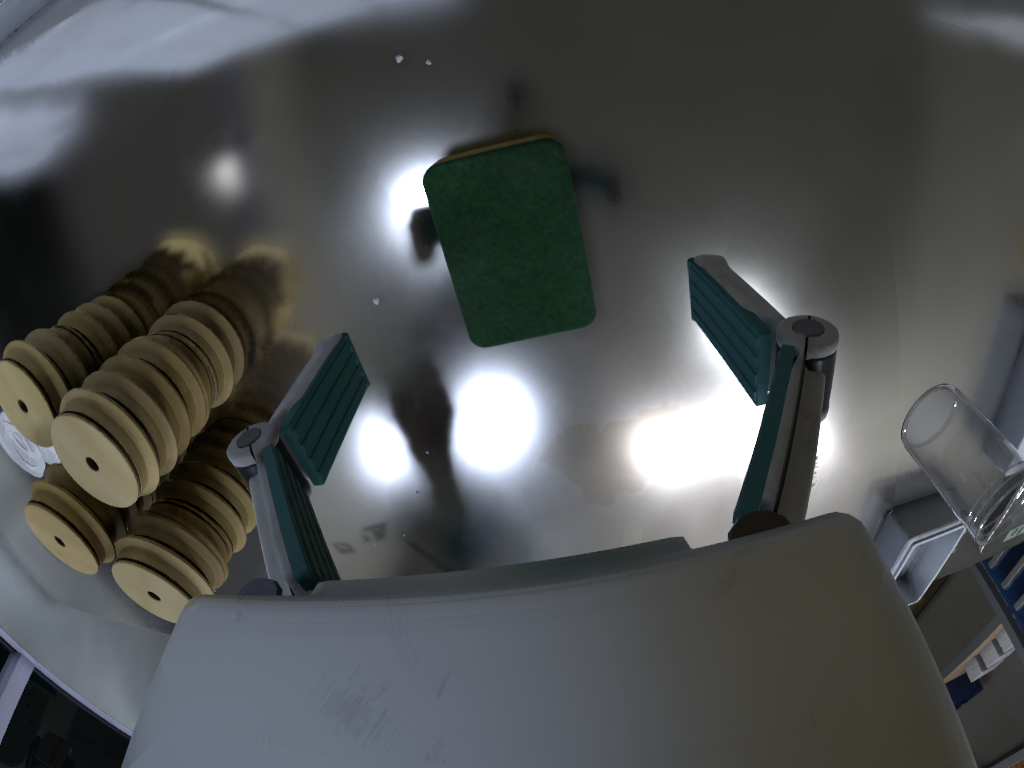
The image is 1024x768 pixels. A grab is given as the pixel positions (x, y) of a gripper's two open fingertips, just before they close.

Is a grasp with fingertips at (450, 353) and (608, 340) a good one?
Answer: No

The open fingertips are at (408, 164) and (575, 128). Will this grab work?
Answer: No

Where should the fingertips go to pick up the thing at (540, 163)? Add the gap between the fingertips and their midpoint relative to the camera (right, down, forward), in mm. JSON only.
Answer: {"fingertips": [[431, 255], [598, 218]], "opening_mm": 87, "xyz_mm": [1, -75, 242]}

